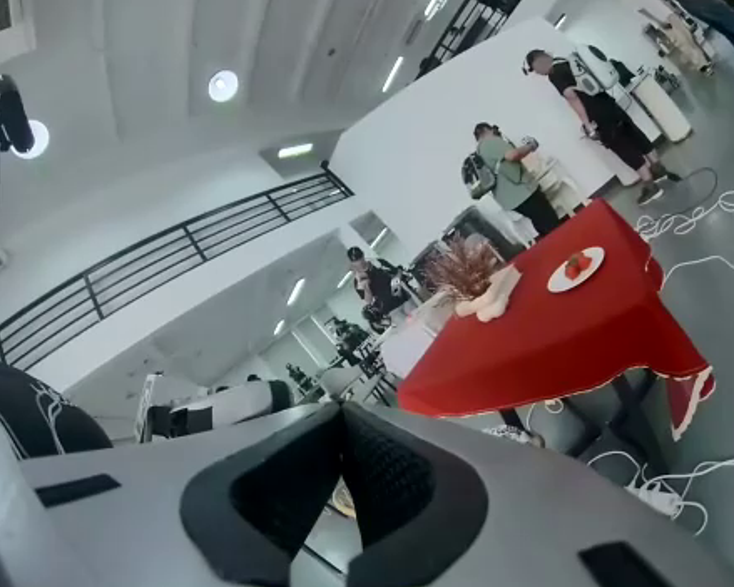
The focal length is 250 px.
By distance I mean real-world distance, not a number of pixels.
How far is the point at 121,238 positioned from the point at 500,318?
4225mm

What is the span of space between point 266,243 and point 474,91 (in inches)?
136.47

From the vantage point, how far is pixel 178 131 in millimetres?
3361

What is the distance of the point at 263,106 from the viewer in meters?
4.428

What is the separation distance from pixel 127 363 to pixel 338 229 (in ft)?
12.365

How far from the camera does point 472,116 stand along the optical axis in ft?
8.944

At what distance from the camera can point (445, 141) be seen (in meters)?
3.103

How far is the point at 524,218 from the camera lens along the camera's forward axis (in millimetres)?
2927

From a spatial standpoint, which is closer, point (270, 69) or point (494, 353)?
point (494, 353)

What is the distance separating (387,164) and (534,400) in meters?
4.102

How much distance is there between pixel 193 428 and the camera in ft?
0.507

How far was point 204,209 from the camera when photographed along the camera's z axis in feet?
10.687

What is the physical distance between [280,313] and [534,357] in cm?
529.1

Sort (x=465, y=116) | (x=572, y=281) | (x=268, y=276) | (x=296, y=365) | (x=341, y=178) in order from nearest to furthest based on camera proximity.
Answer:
(x=572, y=281)
(x=465, y=116)
(x=268, y=276)
(x=341, y=178)
(x=296, y=365)

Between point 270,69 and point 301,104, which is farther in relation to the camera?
point 301,104

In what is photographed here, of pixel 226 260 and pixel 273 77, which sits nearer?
pixel 226 260

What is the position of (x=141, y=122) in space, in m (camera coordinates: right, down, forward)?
(-3.798, -2.904, 2.790)

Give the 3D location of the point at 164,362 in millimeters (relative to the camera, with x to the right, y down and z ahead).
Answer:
(-3184, 1134, 3248)

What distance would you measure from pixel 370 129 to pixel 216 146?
2.837 meters

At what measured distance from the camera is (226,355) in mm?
4807

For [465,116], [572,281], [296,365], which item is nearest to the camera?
[572,281]

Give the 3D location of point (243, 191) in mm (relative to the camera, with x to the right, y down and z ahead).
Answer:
(-2048, -1703, 3722)

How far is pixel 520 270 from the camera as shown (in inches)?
32.33
